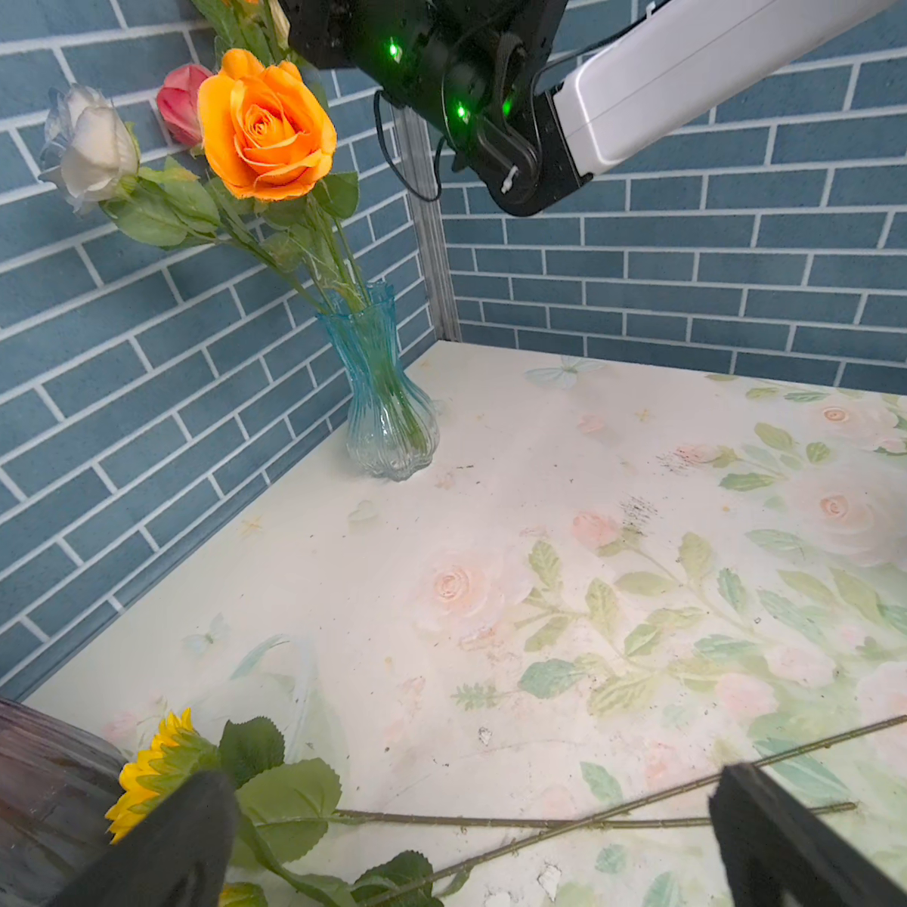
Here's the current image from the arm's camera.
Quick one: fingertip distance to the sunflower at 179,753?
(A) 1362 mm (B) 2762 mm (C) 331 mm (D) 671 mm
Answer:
C
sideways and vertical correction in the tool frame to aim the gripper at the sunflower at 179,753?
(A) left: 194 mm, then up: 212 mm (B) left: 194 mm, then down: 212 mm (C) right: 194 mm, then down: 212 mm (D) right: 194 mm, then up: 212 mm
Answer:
B
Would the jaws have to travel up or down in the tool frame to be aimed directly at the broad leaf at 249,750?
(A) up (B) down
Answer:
B
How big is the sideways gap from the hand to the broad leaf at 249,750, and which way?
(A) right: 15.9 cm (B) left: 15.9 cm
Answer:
B
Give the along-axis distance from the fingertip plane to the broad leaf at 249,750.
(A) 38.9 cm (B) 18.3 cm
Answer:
B
